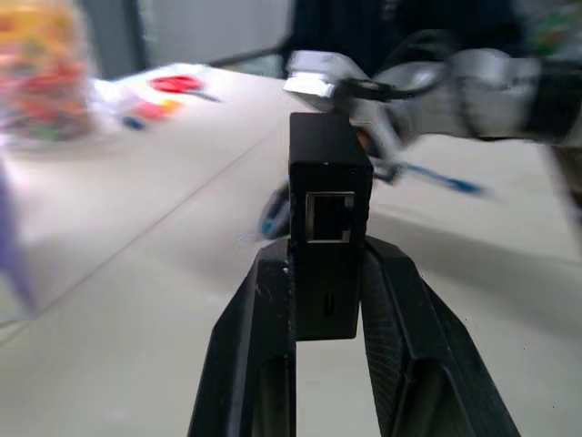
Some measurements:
Edge to edge, the small black box spans 1.8 cm.
In real life, the small black box is about 7.2 cm long.
